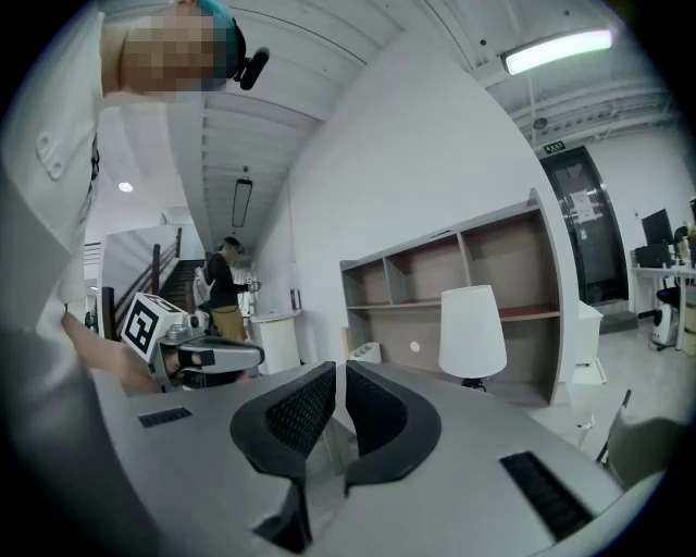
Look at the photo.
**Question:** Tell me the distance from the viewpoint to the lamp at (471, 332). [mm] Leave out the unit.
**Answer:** 274

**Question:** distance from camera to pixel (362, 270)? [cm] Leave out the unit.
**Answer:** 96.5

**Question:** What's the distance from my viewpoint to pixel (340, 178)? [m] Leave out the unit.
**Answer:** 1.114

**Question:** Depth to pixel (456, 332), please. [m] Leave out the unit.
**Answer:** 0.301

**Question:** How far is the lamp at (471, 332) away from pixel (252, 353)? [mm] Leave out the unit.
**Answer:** 384

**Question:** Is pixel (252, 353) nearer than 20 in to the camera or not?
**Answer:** yes

